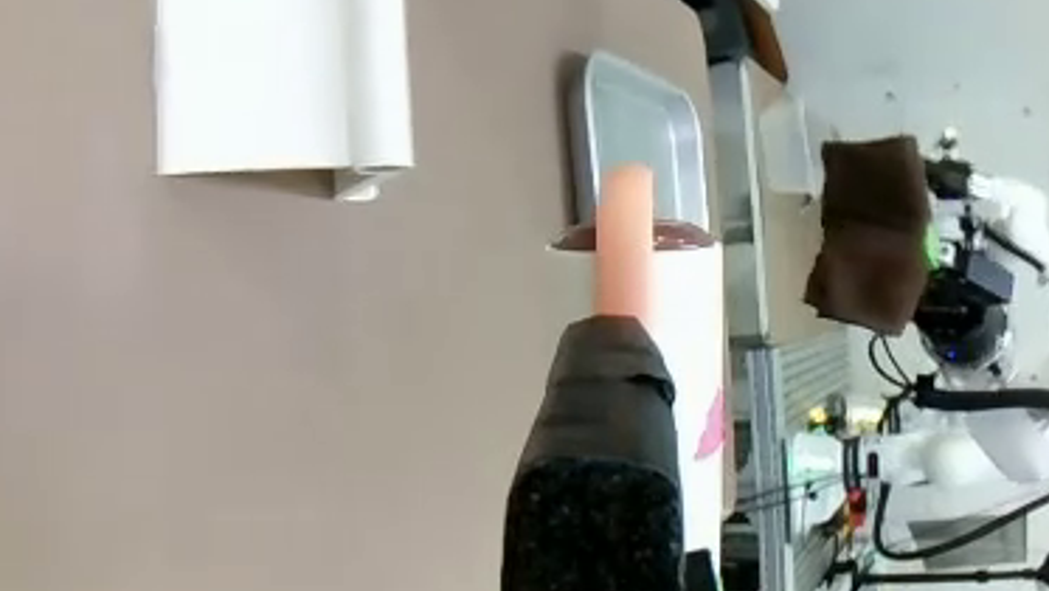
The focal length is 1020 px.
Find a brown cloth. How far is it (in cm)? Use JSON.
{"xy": [870, 274], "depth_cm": 73.5}
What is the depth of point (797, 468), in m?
2.09
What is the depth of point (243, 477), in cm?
46.4
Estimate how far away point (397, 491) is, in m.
0.57
